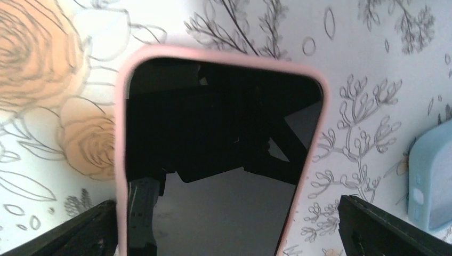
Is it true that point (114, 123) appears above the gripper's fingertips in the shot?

yes

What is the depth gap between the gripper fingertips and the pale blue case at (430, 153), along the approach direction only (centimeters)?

3.4

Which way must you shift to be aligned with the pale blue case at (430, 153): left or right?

right

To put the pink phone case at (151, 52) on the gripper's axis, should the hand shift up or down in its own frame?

up

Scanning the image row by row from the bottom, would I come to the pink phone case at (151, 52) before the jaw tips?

no

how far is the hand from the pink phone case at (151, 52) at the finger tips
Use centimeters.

6.8

